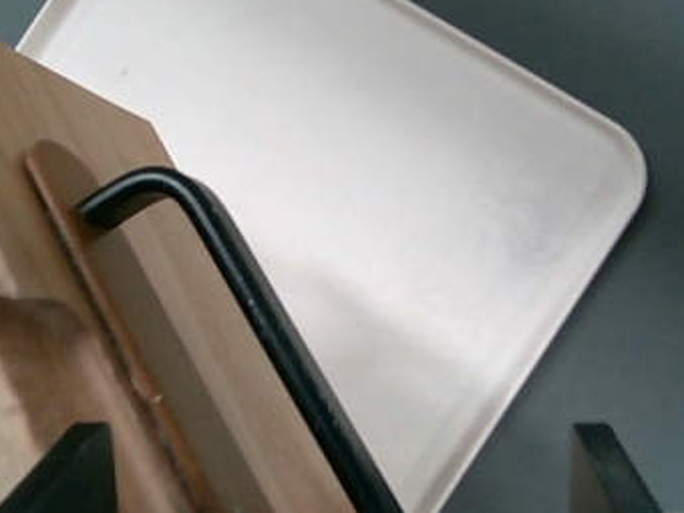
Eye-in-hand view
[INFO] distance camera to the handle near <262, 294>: 17cm
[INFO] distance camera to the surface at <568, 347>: 43cm
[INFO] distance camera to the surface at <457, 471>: 44cm
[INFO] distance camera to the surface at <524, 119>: 44cm
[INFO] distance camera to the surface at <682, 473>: 41cm
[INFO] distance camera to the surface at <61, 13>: 51cm
